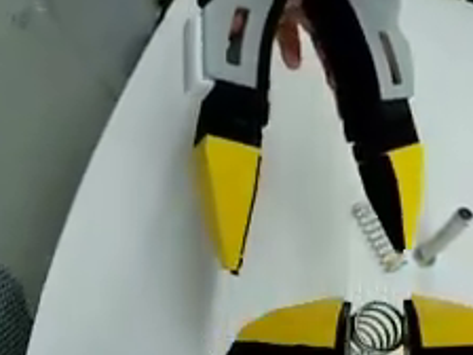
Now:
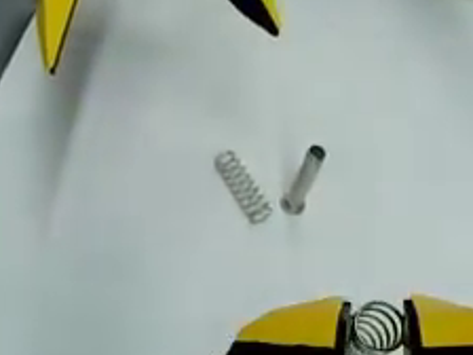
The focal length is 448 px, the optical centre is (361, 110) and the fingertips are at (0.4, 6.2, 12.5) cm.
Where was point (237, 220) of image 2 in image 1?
[370, 267]
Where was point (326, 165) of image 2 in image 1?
[470, 226]
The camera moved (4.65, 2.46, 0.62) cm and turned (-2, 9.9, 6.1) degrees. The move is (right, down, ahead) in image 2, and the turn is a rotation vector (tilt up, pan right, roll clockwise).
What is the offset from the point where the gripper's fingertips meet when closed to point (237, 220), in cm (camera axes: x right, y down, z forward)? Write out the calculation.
In image 1: (370, 267)
Lens distortion: too large to triangulate
Depth ≈ 27.0 cm
Right of the camera ≈ -7.8 cm
Down from the camera ≈ 6.9 cm
From the fingertips = (right, down, depth) - fingertips = (-7.8, 6.9, 27.0) - (0.4, 6.2, 12.5) = (-8.2, 0.7, 14.5) cm
Would the fingertips close on that exact spot? no
